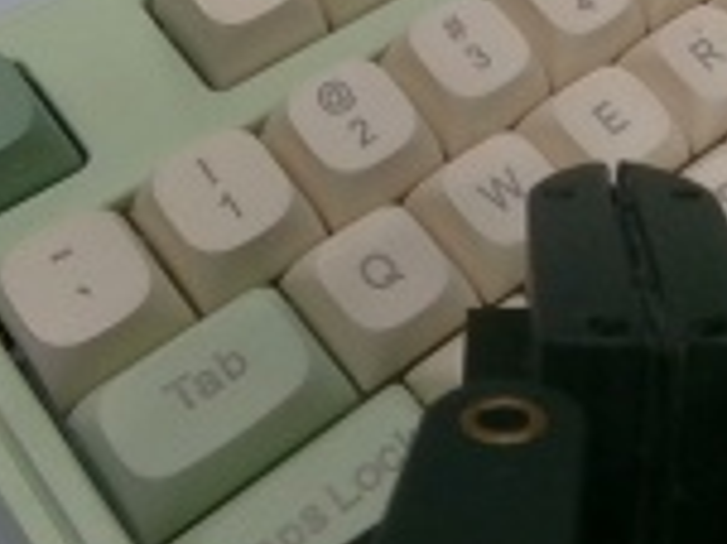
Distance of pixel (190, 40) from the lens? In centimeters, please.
14.4 cm
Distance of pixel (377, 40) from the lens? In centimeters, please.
14.5 cm
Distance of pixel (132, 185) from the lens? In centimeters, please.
13.6 cm
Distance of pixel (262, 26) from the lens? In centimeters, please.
14.0 cm
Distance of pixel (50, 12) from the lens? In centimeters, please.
14.7 cm
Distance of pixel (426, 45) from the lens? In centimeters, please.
13.7 cm
